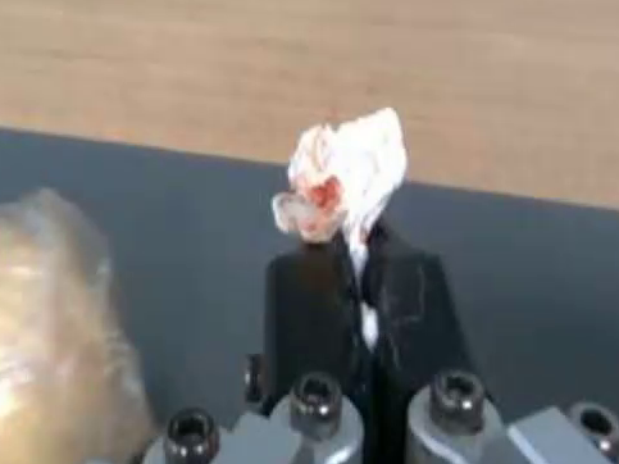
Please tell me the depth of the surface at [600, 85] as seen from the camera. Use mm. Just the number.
362
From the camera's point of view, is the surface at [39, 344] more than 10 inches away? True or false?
False
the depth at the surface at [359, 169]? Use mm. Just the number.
134
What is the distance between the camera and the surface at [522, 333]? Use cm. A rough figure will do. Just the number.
26
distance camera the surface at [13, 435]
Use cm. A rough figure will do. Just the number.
15
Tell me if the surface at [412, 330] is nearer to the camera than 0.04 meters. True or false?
False
